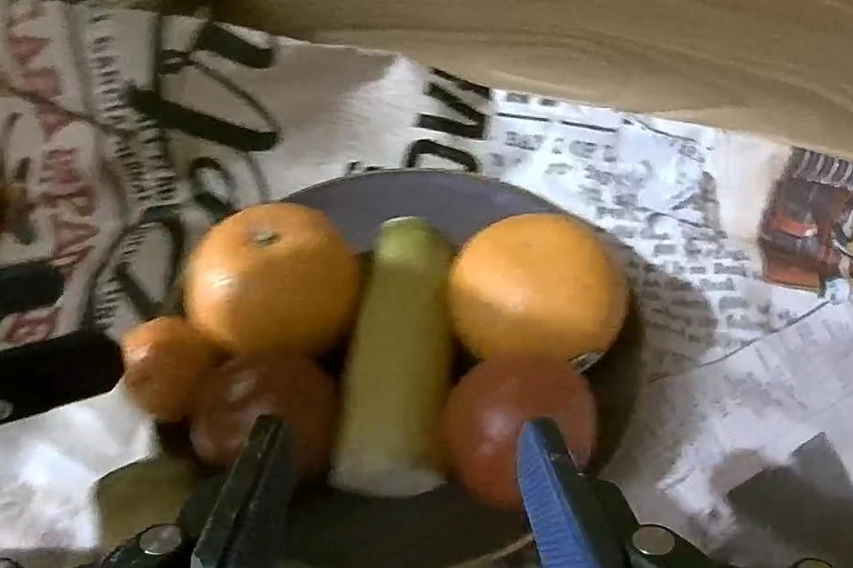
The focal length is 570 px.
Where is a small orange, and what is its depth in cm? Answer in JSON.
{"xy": [165, 366], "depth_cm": 17.9}
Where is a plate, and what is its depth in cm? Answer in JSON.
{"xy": [419, 546], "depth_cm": 16.1}
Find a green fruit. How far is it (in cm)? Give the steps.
Pixel: (396, 348)
Opposite edges: (348, 351), (452, 365)
Apparent size = √((452 - 348)² + (365 - 351)²) = 105 px
Real size ≈ 3.5 cm
Depth = focal length · real size / apparent size = 570 · 3.5 / 105 = 19.0 cm
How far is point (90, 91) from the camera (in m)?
0.25
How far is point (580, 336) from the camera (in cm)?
17.6
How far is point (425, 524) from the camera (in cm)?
16.8
